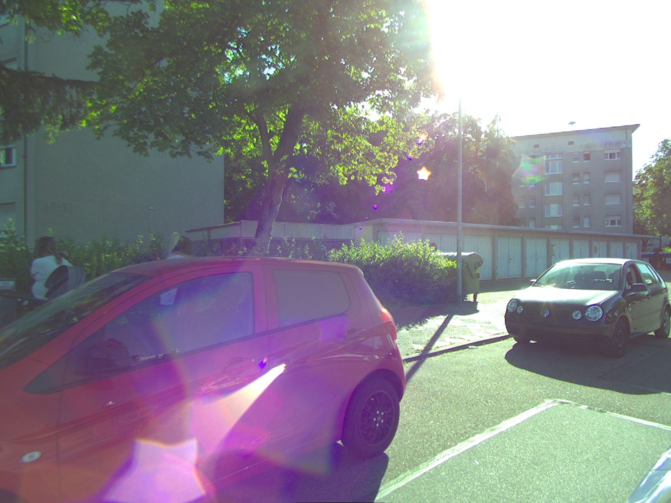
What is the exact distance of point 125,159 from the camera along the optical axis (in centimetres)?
1871

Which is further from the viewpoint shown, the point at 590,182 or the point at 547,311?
the point at 590,182

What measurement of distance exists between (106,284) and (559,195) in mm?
59123

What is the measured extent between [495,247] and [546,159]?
38.1 meters

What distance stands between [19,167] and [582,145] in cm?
5686

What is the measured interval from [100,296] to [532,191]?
194ft

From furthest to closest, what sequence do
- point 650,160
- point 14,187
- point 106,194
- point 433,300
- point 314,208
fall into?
1. point 650,160
2. point 314,208
3. point 106,194
4. point 14,187
5. point 433,300

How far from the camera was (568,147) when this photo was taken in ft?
172

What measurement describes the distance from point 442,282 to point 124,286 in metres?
10.0

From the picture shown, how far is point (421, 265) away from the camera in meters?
10.8

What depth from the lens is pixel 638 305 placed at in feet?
21.2

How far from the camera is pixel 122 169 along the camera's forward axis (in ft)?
61.0

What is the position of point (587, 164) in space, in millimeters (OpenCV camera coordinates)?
(31563, -10455, 51534)

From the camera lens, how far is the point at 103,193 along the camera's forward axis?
17.7 m

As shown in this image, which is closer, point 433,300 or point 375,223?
point 433,300

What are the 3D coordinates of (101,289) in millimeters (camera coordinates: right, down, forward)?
(-1301, 205, 2342)

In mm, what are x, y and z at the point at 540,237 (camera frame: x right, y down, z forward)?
(12266, -798, 24698)

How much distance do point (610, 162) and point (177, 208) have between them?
51632 millimetres

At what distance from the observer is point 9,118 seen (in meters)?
7.17

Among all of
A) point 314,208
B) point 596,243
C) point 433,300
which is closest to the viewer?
point 433,300

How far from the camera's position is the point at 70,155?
16442mm

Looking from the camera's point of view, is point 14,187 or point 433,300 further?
point 14,187

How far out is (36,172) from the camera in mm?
15340
